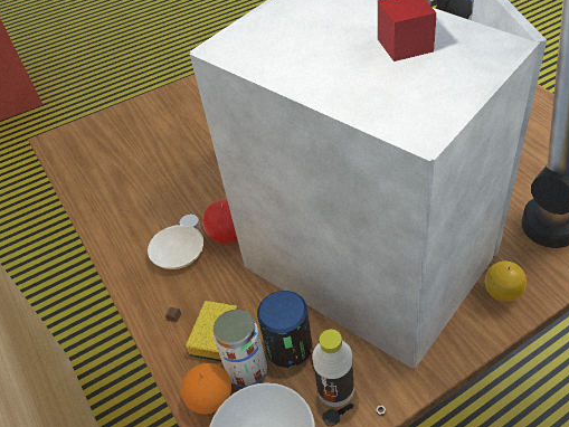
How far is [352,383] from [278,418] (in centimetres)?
12.0

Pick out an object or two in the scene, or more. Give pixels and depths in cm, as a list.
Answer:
- bowl (176, 247): 118.0 cm
- can (285, 328): 91.4 cm
- bottle (333, 369): 86.1 cm

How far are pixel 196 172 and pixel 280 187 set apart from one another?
0.47 metres

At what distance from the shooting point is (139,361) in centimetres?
191.7

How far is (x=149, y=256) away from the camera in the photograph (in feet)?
3.74

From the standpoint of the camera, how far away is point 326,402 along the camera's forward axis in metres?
0.94

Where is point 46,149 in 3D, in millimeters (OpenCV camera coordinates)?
(-504, -137, 1413)

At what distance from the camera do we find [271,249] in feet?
3.35

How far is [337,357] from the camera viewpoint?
2.806 feet

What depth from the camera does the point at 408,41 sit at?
2.443 feet

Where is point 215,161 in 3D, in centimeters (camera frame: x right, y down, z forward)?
(-14.2, -10.8, 133.2)

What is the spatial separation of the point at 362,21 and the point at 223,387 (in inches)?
21.60

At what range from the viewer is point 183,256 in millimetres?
1164

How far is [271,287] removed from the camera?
1.10 m
